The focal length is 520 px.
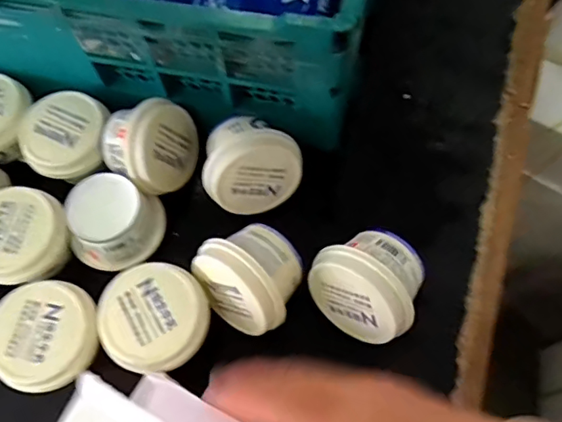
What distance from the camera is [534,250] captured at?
3.385 ft

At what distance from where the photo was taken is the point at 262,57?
0.423 meters

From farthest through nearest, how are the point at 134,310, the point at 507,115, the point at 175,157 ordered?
the point at 507,115, the point at 175,157, the point at 134,310

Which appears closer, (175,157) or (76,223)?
(76,223)

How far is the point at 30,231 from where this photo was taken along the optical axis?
0.434 meters

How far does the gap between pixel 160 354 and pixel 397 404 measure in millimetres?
207

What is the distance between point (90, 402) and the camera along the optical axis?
36.5 centimetres

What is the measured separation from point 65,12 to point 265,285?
10.72 inches

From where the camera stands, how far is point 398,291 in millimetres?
382

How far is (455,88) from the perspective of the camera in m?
0.546

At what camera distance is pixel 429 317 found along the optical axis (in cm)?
47.6

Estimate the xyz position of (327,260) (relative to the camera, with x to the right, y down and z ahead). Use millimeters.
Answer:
(35, 38, 405)

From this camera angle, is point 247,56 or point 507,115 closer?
point 247,56

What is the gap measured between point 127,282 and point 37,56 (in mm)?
233

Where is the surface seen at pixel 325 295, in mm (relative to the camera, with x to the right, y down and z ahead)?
(36, 68, 422)

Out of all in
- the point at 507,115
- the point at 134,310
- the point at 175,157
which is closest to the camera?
the point at 134,310

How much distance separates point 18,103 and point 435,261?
1.394ft

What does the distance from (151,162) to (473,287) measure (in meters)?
0.301

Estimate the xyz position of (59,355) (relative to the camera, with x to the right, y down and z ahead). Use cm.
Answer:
(-17.2, 11.2, 39.3)

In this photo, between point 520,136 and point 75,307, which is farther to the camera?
point 520,136

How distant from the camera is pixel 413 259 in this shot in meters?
0.410

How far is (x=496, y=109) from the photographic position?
53.7 cm

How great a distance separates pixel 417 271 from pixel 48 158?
0.340 m
